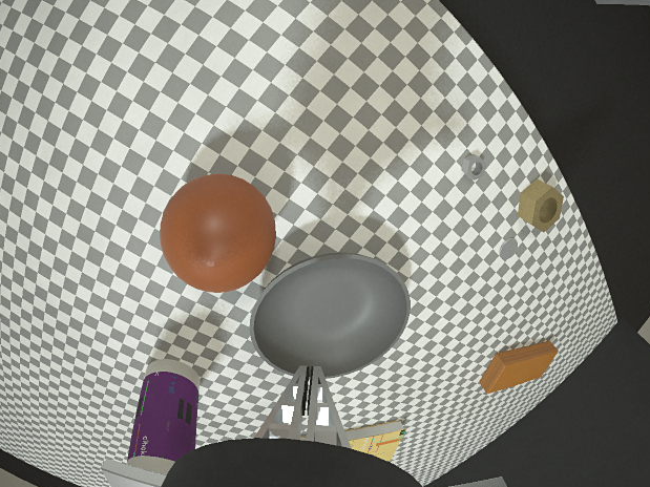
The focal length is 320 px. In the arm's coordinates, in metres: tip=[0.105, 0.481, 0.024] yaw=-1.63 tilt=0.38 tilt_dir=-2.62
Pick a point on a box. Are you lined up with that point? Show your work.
Box: at (518, 366)
Where the gripper would land: (293, 286)
Error right in the image ≈ 0.270 m
Error up in the image ≈ -0.152 m
Image right, in the arm's axes = (cos(yaw), sin(yaw)) = (cos(-1.63), sin(-1.63)) = (-0.059, -0.998)
Image up, in the arm's axes = (-sin(yaw), cos(yaw)) = (0.998, -0.059)
Move = error right · image right + error up · image up = 0.270 · (-0.059, -0.998) + (-0.152) · (0.998, -0.059) = (-0.168, -0.260) m
Target = tip + move = (0.105, 0.481) + (-0.168, -0.260) = (-0.063, 0.221) m
Length of the move = √((-0.168)² + (-0.260)²) = 0.310 m
Lined up (within 0.02 m)? 0.310 ≥ 0.02, so no
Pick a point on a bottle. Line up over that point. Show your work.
Bottle: at (164, 419)
Where the gripper would land: (293, 286)
Error right in the image ≈ -0.113 m
Error up in the image ≈ -0.072 m
Image right, in the arm's axes = (cos(yaw), sin(yaw)) = (cos(-1.63), sin(-1.63)) = (-0.059, -0.998)
Image up, in the arm's axes = (-sin(yaw), cos(yaw)) = (0.998, -0.059)
Move = error right · image right + error up · image up = -0.113 · (-0.059, -0.998) + (-0.072) · (0.998, -0.059) = (-0.065, 0.117) m
Target = tip + move = (0.105, 0.481) + (-0.065, 0.117) = (0.040, 0.598) m
Length of the move = √((-0.065)² + 0.117²) = 0.134 m
Lined up before the move (within 0.02 m)? 0.134 ≥ 0.02, so no
